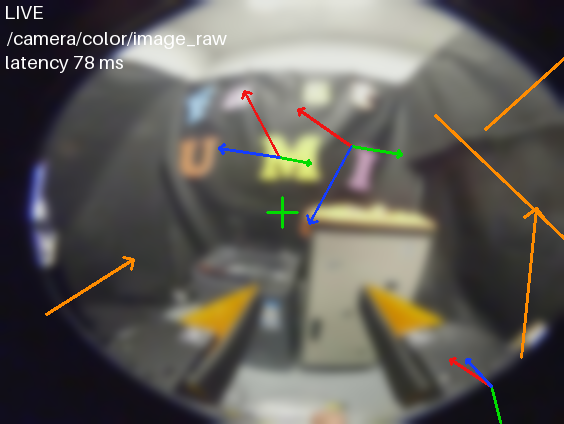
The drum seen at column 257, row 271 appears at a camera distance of 79.3 centimeters.
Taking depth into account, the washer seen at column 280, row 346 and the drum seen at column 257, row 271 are 39.9 centimeters apart.
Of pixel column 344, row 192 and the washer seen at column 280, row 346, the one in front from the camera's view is the washer seen at column 280, row 346.
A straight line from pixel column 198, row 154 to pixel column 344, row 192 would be 98.4 centimeters long.
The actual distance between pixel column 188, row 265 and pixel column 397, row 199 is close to 157.1 centimeters.
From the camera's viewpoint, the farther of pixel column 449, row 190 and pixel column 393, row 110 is pixel column 393, row 110.
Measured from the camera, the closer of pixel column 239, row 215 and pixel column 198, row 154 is pixel column 239, row 215.
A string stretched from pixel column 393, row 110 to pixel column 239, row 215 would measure 122.1 centimeters.
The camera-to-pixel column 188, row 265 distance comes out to 129.6 centimeters.
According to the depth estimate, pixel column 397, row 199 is 97.4 centimeters from the camera.
